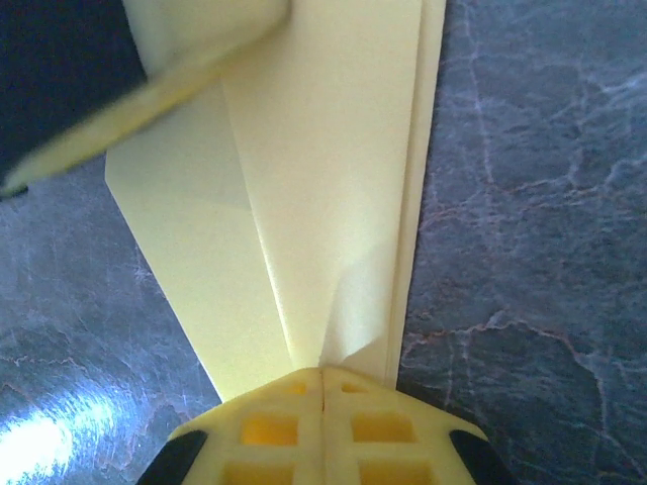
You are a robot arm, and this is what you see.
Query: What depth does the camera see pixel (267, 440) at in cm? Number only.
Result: 7.3
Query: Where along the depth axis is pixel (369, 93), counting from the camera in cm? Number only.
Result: 7.5
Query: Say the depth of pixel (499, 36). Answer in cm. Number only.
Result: 6.6
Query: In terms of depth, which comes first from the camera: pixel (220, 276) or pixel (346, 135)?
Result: pixel (346, 135)
